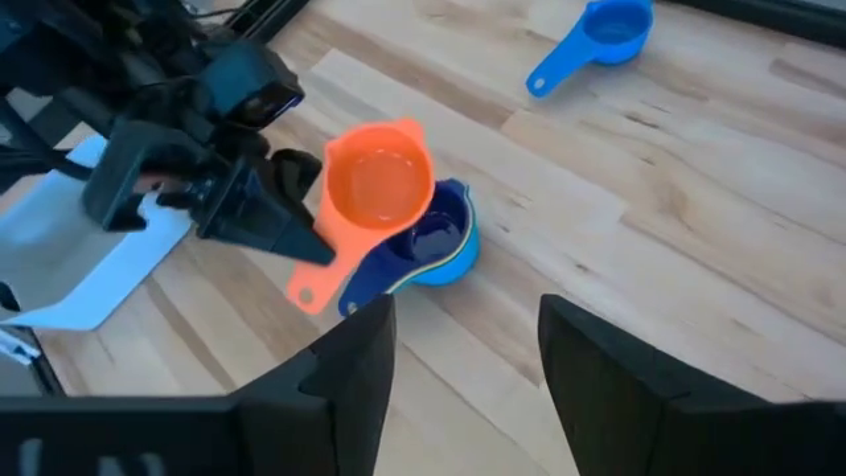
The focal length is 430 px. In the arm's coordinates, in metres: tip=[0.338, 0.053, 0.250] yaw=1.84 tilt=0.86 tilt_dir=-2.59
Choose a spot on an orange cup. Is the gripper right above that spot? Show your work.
Orange cup: at (380, 173)
Spot straight below the gripper: (546, 405)
Offset right in the picture ≈ -0.080 m
Offset up in the picture ≈ 0.132 m
Picture right, in the arm's axes = (cos(yaw), sin(yaw)) = (cos(1.84), sin(1.84)) = (-0.266, 0.964)
Picture up, in the arm's axes = (-sin(yaw), cos(yaw)) = (-0.964, -0.266)
Move = offset right * picture right + offset up * picture up = -0.080 * (-0.266, 0.964) + 0.132 * (-0.964, -0.266) = (-0.106, -0.112) m
Goal = tip + move = (0.338, 0.053) + (-0.106, -0.112) = (0.232, -0.059) m
Distance to move = sqrt((-0.106)^2 + (-0.112)^2) = 0.154 m
Lined up (within 0.02 m)? 0.154 >= 0.02, so no
